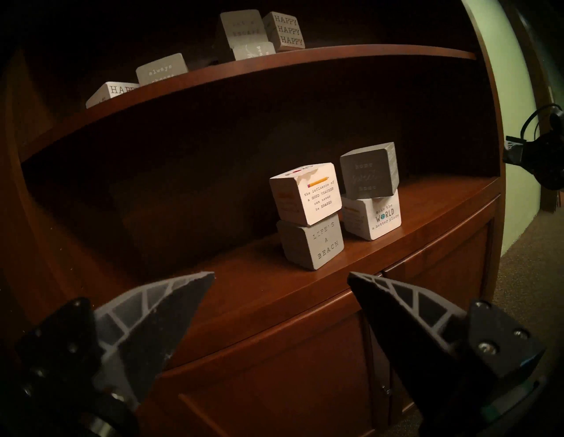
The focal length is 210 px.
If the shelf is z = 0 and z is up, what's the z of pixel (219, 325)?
0.0 cm
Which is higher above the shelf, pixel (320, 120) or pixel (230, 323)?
pixel (320, 120)
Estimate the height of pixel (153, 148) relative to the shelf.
28.2 cm
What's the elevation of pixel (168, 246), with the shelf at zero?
5.6 cm
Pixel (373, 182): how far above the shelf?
9.9 cm
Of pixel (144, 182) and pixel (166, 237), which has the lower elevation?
pixel (166, 237)
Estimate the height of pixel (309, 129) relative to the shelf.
21.7 cm
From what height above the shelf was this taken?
18.6 cm
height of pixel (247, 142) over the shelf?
22.9 cm
